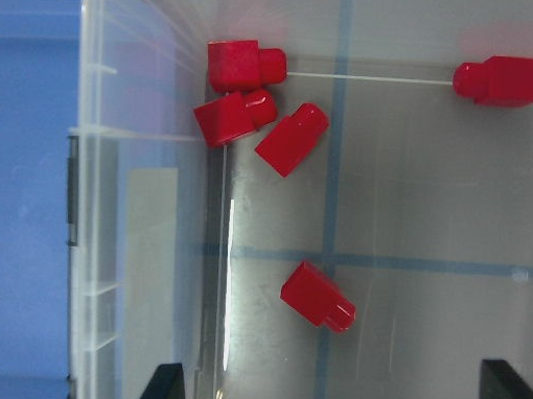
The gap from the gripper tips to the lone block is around 8 inches.
